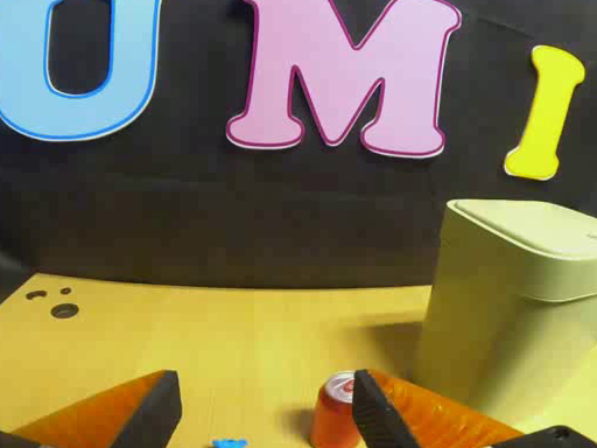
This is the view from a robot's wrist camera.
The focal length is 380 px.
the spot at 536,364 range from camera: 298 millimetres.
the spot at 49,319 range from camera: 511 millimetres.
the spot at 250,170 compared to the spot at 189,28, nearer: The spot at 189,28.
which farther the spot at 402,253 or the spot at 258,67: The spot at 402,253.
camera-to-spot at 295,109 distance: 536 millimetres.
